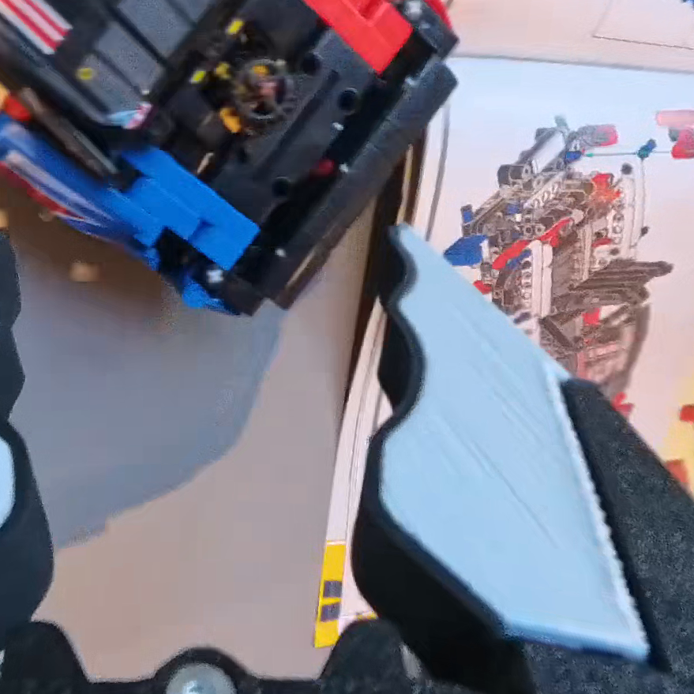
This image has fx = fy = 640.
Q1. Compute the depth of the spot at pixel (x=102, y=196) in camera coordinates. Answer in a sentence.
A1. Its depth is about 16.5 cm.

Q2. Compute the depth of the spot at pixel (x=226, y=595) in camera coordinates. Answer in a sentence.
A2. Its depth is about 28.4 cm.

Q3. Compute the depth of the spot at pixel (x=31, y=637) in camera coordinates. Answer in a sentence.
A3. Its depth is about 5.6 cm.

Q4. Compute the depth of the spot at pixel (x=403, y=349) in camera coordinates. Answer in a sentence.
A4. Its depth is about 10.6 cm.

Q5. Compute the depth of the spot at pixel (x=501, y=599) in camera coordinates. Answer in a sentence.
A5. Its depth is about 7.1 cm.

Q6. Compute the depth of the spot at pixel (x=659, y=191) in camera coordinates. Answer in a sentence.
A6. Its depth is about 25.6 cm.

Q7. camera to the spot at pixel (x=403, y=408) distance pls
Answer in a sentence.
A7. That's 9.6 cm.

